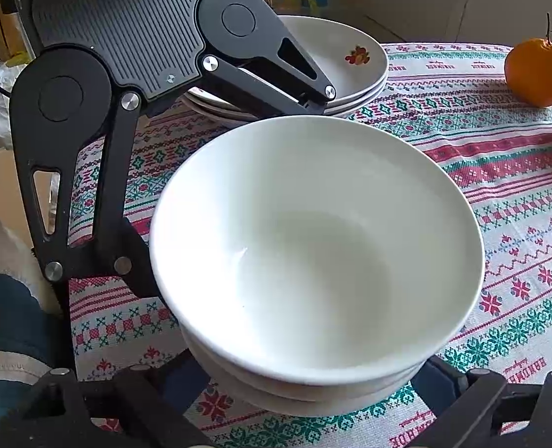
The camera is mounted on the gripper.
**What depth does the camera see the spot at (114, 297) at? Answer in a sentence.**
The spot at (114, 297) sits 20.7 centimetres from the camera.

**Work out how far the spot at (284, 170) is from the camera's viewpoint. Answer in a sentence.**
Measured from the camera, the spot at (284, 170) is 14.8 centimetres away.

**Find the depth of the spot at (395, 343). Answer in a sentence.**
The spot at (395, 343) appears at a camera distance of 11.4 centimetres.

**Which is closest to the camera between the spot at (356, 39) and the spot at (98, 203)? Answer in a sentence.**
Of the spot at (356, 39) and the spot at (98, 203), nearest the camera position is the spot at (98, 203).

**Farther one, the spot at (297, 10) or the spot at (52, 268)? Answer in a sentence.**
Comparing the spot at (297, 10) with the spot at (52, 268), the object at greater depth is the spot at (297, 10).

**For the log: distance between the spot at (52, 268) and the spot at (356, 39)? Answer in a sentence.**
As the crow flies, the spot at (52, 268) to the spot at (356, 39) is 32.4 centimetres.

**How far are the spot at (284, 170) and the spot at (114, 297) from each other? Answer in a sentence.**
Taking depth into account, the spot at (284, 170) and the spot at (114, 297) are 13.5 centimetres apart.

